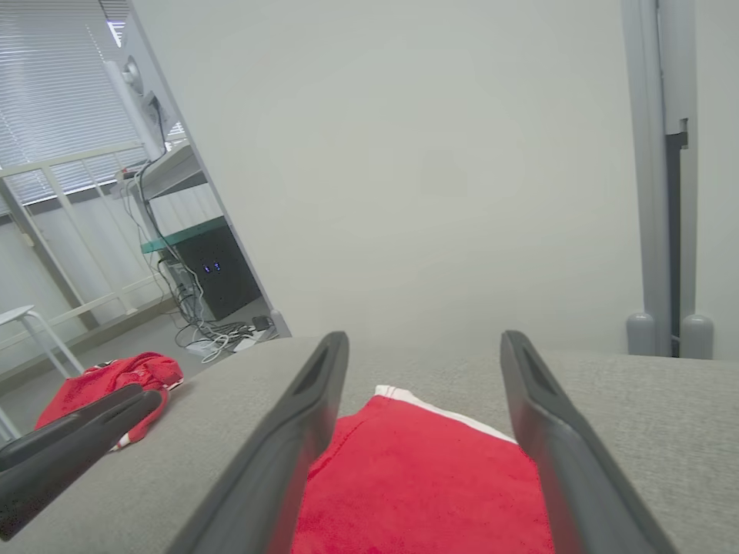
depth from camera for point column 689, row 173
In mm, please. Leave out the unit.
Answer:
419
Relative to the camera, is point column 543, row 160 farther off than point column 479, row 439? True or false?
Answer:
true
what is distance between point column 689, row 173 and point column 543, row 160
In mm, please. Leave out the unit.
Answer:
180
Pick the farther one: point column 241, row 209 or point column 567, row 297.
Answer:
point column 241, row 209
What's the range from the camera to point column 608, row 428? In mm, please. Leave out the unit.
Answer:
208
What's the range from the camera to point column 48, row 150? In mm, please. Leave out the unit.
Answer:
2732
